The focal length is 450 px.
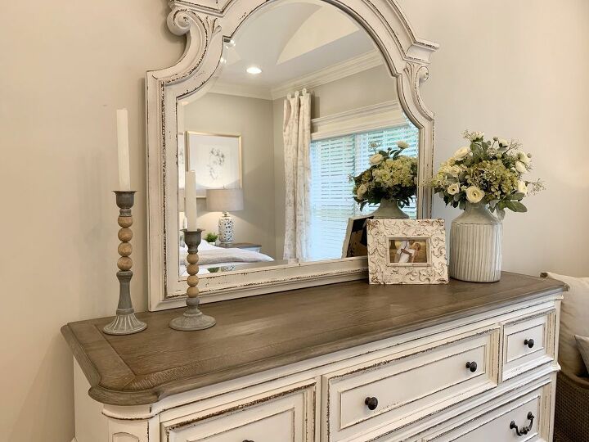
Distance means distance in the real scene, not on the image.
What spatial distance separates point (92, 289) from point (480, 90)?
6.14 ft

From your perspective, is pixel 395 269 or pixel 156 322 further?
pixel 395 269

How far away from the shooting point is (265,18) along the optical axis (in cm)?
141

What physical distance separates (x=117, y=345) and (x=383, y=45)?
1.37 meters

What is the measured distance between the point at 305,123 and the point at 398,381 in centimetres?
87

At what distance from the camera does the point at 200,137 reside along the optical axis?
4.28 ft

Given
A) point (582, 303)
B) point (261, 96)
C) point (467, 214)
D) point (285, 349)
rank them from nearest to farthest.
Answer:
point (285, 349) → point (261, 96) → point (467, 214) → point (582, 303)

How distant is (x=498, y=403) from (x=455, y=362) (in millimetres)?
294

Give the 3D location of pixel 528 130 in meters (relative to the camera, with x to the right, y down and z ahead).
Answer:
(1.23, -0.48, 2.35)

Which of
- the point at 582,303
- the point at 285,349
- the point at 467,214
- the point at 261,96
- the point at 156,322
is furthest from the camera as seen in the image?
the point at 582,303

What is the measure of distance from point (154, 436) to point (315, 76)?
3.91 ft

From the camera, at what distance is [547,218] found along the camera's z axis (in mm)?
2496

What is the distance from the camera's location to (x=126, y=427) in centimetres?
80

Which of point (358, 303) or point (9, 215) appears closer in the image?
point (9, 215)

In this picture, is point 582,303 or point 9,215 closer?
point 9,215

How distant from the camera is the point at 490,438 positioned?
145 centimetres

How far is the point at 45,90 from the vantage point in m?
1.11

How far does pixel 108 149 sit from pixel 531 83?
2159 millimetres

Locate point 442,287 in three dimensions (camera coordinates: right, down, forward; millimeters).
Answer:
(532, 239, 1597)

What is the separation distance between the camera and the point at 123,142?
1042 mm

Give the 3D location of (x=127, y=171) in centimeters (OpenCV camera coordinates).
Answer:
(-39, -12, 105)

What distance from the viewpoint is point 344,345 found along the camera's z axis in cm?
103

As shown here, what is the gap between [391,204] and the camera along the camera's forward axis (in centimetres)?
176
